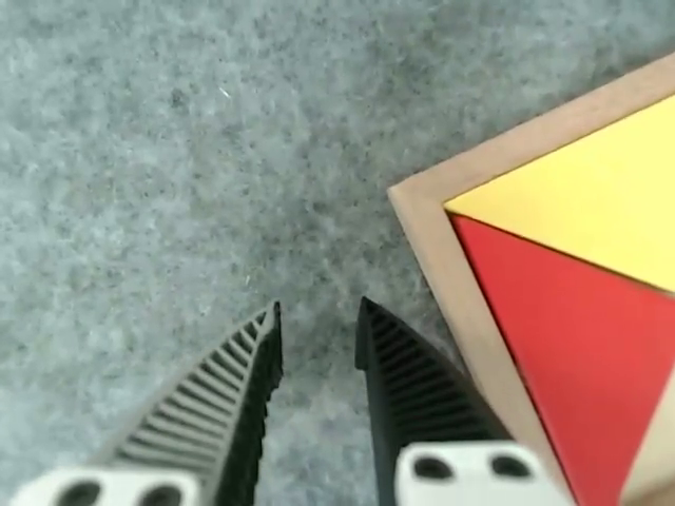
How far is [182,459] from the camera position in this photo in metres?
0.074

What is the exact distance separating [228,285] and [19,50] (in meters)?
0.078

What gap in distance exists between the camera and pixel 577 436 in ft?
0.403

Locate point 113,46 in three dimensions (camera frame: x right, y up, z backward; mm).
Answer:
(-53, 50, -120)

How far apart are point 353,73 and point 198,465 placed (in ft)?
0.317

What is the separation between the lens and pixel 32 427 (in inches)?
4.92

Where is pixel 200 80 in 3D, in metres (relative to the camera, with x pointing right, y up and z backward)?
(-0.032, 0.042, -0.122)

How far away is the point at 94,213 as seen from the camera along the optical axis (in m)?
0.122

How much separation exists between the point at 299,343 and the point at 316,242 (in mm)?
27

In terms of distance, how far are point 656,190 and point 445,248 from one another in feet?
0.180

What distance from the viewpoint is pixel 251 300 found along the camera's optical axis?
125 mm

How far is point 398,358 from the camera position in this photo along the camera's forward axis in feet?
0.336

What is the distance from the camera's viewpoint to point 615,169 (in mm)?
120

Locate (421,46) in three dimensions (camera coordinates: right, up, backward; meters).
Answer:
(0.024, 0.052, -0.124)

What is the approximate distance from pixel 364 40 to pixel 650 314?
0.100 meters

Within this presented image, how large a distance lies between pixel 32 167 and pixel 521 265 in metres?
0.125

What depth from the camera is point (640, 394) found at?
0.122 m

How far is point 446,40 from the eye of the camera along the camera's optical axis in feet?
0.409
